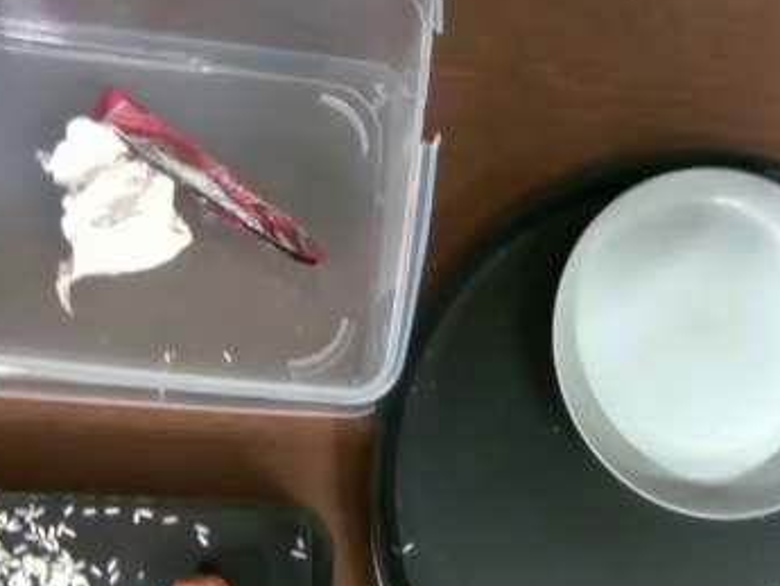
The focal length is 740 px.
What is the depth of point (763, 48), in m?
0.437
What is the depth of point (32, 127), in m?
0.376
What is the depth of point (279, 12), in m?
0.355
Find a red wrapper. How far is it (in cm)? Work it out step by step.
Pixel: (211, 179)
Endpoints: (100, 102), (320, 261)
Apparent size = sqrt((320 - 100)**2 + (261 - 102)**2) = 271 px
Real size ~ 13.1 cm
Depth = focal length * real size / apparent size = 740 * 13.1 / 271 = 35.8 cm
